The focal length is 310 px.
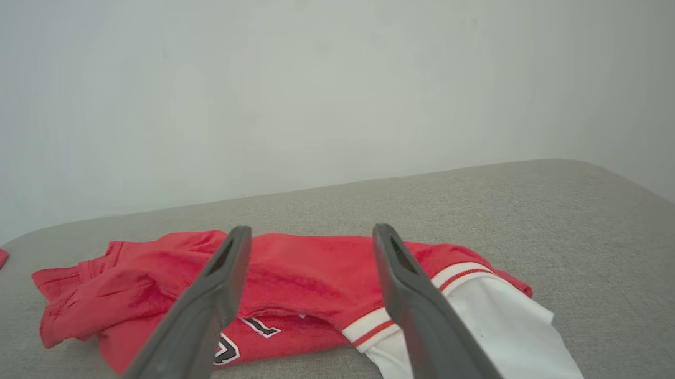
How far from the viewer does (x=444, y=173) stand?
0.50m

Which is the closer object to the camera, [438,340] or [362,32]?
[438,340]

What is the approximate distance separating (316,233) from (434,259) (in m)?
0.16

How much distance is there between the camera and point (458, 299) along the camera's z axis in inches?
7.93

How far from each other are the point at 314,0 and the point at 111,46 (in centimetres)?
40.7

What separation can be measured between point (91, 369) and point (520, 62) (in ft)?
2.53

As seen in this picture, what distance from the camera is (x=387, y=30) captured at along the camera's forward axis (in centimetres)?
59.0

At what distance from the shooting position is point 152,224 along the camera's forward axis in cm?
45.1

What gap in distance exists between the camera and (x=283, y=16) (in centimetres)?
58.1

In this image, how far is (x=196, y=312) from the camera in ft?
0.23

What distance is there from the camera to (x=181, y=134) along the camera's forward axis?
0.66 metres

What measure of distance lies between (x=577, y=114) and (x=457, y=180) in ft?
1.29

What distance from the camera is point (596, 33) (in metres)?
0.59

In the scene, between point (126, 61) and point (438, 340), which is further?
point (126, 61)

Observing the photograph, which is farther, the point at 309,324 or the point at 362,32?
the point at 362,32

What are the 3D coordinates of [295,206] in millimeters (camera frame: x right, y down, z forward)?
(-61, 24, 437)

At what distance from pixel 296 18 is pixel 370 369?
587 millimetres

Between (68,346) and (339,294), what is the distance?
0.26m

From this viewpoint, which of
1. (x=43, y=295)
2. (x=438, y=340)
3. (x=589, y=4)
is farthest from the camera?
(x=589, y=4)

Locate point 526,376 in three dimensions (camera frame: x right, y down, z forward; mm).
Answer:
(120, 118, 181)

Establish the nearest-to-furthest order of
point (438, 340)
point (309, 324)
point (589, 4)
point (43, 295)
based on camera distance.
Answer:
point (438, 340) → point (309, 324) → point (43, 295) → point (589, 4)

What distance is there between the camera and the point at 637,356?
0.18 meters

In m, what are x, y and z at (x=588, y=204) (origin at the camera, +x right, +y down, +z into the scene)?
(0.284, 0.017, 0.350)
